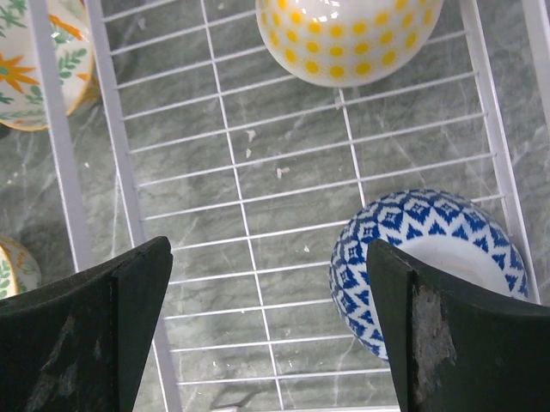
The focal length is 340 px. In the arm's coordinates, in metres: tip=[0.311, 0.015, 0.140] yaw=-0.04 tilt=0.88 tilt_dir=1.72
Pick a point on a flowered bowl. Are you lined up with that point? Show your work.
Flowered bowl: pixel (21, 102)
Where the gripper would land if lowered vertically: (312, 220)
Gap right in the image ≈ -0.253 m
Gap up in the image ≈ 0.101 m
Image right, in the arm's axes = (cos(yaw), sin(yaw)) = (cos(-0.04), sin(-0.04)) = (0.999, -0.040)
Image up, in the arm's axes = (-sin(yaw), cos(yaw)) = (0.040, 0.999)
Move = gap right * image right + gap up * image up = -0.253 * (0.999, -0.040) + 0.101 * (0.040, 0.999) = (-0.249, 0.111) m
Goal = tip + move = (0.311, 0.015) + (-0.249, 0.111) = (0.062, 0.126) m
Length of the move = sqrt((-0.249)^2 + 0.111^2) = 0.273 m
Lined up (within 0.02 m)? 0.273 >= 0.02, so no
